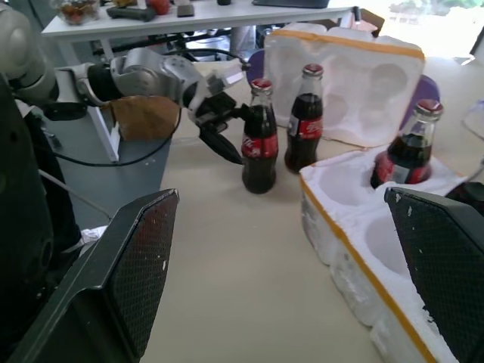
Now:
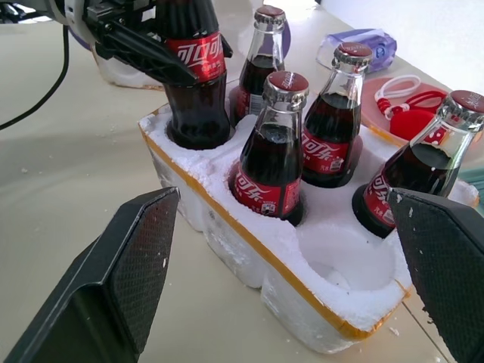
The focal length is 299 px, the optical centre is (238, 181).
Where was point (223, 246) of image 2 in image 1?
[347, 284]
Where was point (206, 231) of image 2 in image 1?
[335, 266]
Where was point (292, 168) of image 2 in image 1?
hidden
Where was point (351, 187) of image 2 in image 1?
hidden
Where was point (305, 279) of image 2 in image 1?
[421, 332]
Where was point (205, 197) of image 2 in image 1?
[345, 243]
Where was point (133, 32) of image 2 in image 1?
moved
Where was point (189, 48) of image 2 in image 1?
moved
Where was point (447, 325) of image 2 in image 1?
on the gripper
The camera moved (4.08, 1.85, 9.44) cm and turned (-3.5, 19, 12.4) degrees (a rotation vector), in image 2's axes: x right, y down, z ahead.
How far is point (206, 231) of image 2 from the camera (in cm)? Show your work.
Same point in image 1: (335, 266)
Lens distortion: small
Corrected for the turn = (335, 266) rotated by (3.5, -19, -12.4) degrees = (246, 232)
Disparity in x = 246 − 206 = 40 px
Pixels from centre = 246 − 238 = 8 px
Depth = (focal length × move right − pixels from centre × move ahead) ÷ disparity = (299 × 4.08 − 8 × 9.44) ÷ 40 = (1219.92 − 75.52) ÷ 40 = 1144.4 ÷ 40 = 28.6 cm
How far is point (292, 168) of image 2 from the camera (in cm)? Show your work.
Same point in image 1: hidden, so can't triangulate
Estimated depth ≈ 21.4 cm
